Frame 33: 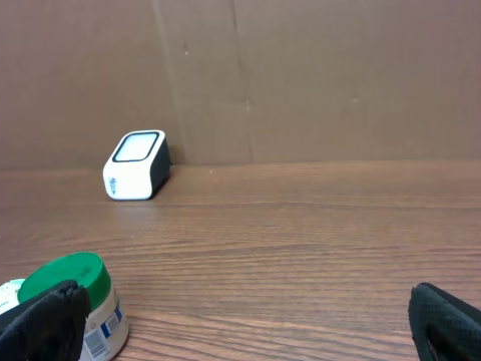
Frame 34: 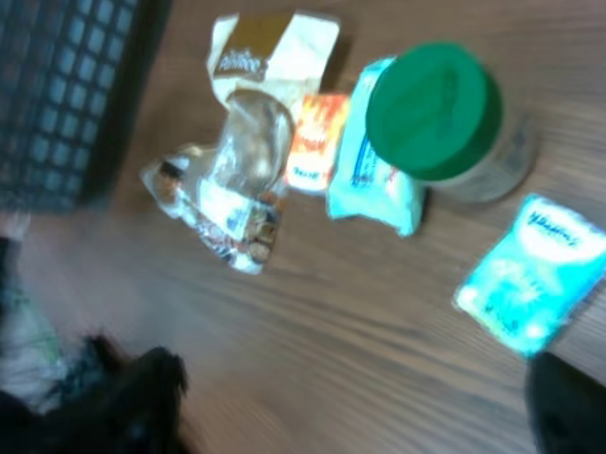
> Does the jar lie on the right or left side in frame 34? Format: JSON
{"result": "right"}
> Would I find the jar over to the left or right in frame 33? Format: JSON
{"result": "left"}
